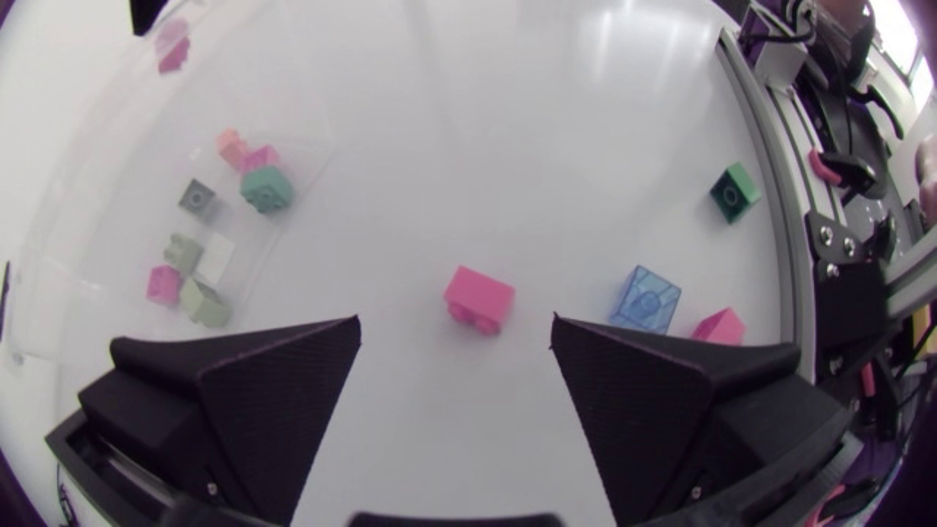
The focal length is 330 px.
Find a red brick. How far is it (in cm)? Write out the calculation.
Location: (479, 299)
Opposite edges: (447, 288), (507, 315)
Span in pixels = √((507 − 447)² + (315 − 288)²) = 66 px
Actual span ≈ 3.3 cm
Depth = focal length × actual span / span in pixels = 330 × 3.3 / 66 = 16.5 cm
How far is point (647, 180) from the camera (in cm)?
20.9
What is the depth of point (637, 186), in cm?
20.8
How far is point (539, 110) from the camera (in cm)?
25.1
